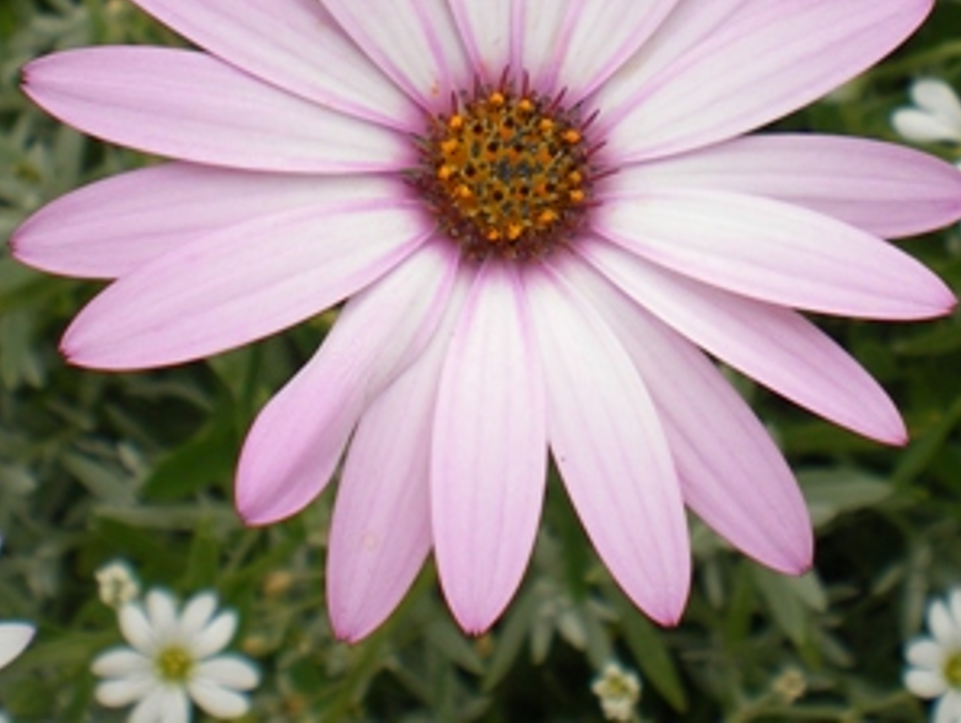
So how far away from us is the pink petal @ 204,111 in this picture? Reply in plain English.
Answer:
About 0.144 metres.
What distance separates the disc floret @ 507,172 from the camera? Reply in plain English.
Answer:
The camera is 0.163 metres from the disc floret @ 507,172.
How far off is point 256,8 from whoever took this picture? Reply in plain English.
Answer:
The camera is 0.147 metres from point 256,8.
